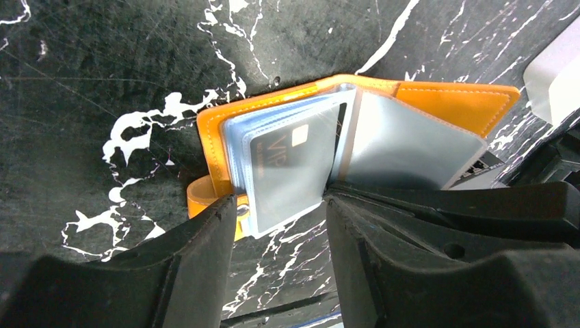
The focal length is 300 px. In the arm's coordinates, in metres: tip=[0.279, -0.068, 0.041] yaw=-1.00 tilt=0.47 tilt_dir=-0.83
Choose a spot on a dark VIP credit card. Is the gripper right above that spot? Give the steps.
Dark VIP credit card: at (291, 164)
Where the gripper would land: (268, 183)
Error right in the picture ≈ 0.014 m
Error up in the picture ≈ 0.009 m
Picture right, in the arm's axes = (cos(yaw), sin(yaw)) = (cos(-1.00), sin(-1.00)) = (0.540, -0.841)
Picture up, in the arm's axes = (-sin(yaw), cos(yaw)) = (0.841, 0.540)
Move = error right × picture right + error up × picture up = 0.014 × (0.540, -0.841) + 0.009 × (0.841, 0.540) = (0.015, -0.007) m
New position = tip + move = (0.279, -0.068) + (0.015, -0.007) = (0.294, -0.075) m
Length of the move = √(0.015² + (-0.007)²) = 0.017 m
Lined up (within 0.02 m)? 0.017 < 0.02, so yes
